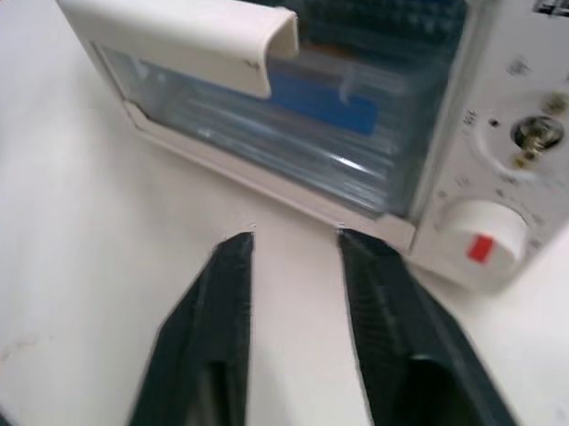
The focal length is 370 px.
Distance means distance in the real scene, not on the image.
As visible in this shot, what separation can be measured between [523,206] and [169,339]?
0.489ft

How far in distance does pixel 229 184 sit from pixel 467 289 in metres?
0.193

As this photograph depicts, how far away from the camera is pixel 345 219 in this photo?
0.230 metres

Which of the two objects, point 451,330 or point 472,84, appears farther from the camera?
point 472,84

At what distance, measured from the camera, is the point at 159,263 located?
0.270m

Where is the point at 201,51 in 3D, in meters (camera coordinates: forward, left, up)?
(0.151, 0.035, 0.068)

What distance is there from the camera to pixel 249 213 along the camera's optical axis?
28.5 centimetres

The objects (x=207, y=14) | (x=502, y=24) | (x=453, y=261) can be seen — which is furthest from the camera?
(x=453, y=261)

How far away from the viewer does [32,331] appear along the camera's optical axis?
0.253 meters

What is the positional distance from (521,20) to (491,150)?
50 mm

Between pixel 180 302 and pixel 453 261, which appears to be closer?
pixel 180 302

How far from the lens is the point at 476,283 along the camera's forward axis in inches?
7.55

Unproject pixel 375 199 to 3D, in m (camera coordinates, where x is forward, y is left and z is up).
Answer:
(0.230, -0.057, 0.008)

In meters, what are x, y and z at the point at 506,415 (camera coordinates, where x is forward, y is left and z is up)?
(0.056, -0.034, -0.031)

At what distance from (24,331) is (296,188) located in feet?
0.713

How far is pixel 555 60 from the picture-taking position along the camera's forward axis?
110 mm

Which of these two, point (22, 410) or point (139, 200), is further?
point (139, 200)

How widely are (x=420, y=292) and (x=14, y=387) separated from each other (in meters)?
0.275

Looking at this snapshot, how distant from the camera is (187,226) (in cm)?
28.8

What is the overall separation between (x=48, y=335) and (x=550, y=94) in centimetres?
30.9

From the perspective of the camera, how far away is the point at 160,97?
310 mm

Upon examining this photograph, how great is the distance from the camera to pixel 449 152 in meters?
0.158

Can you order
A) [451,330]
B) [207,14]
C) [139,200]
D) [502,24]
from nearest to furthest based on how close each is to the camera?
1. [451,330]
2. [502,24]
3. [207,14]
4. [139,200]
